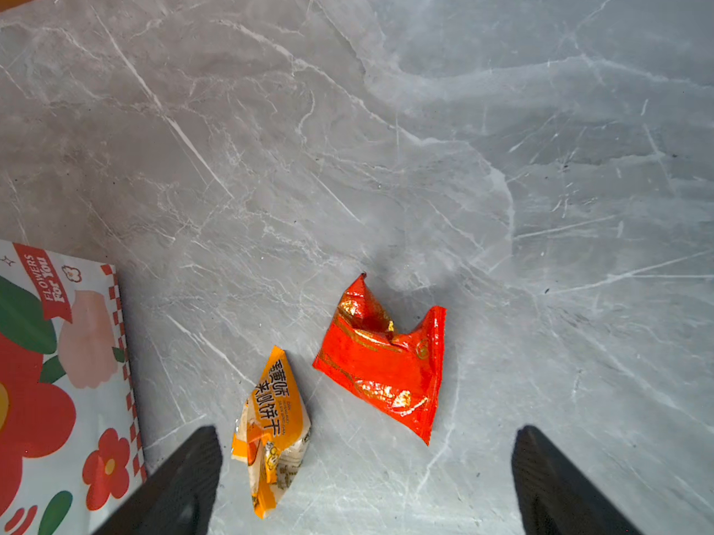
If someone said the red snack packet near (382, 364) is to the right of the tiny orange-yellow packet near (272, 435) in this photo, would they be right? Yes
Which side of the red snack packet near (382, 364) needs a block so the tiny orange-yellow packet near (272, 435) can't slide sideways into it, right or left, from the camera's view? Left
